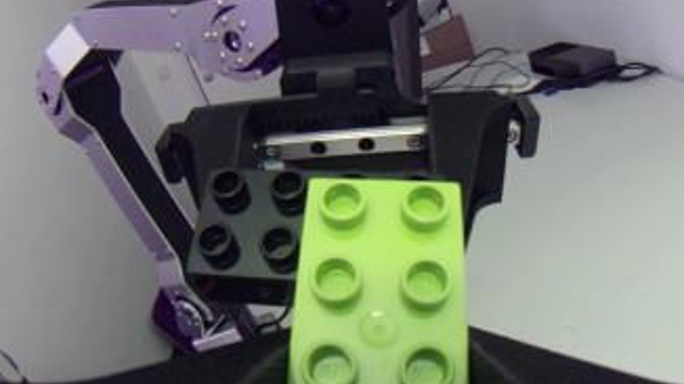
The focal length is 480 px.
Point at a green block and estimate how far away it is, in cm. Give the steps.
Location: (376, 378)
Endpoints: (292, 343), (466, 343)
Size in the image = 466 − 292 = 174 px
True size ≈ 3.4 cm
Depth = focal length × true size / size in the image = 480 × 3.4 / 174 = 9.4 cm
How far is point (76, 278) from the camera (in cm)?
141.4
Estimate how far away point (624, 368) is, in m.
0.378
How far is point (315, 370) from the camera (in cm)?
8.7
